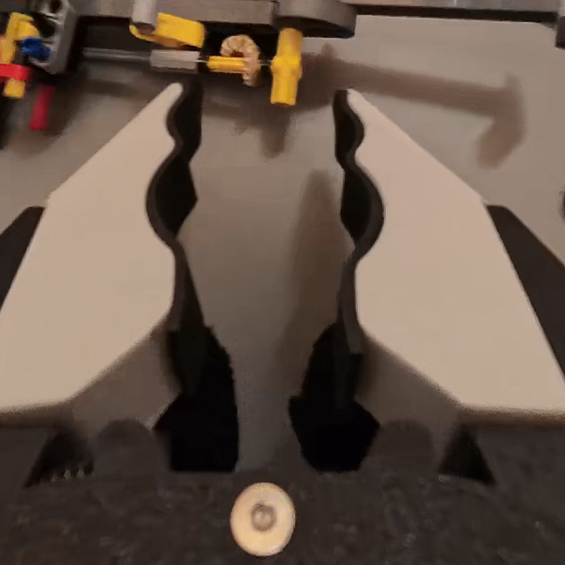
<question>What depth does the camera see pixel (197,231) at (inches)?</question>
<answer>6.7 in</answer>
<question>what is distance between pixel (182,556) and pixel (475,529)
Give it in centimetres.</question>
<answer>2.7 cm</answer>
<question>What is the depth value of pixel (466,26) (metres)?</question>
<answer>0.174 m</answer>
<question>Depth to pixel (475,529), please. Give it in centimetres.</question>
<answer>5.6 cm</answer>
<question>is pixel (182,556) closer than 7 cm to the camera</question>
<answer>yes</answer>
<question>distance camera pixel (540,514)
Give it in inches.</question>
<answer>2.3 in</answer>
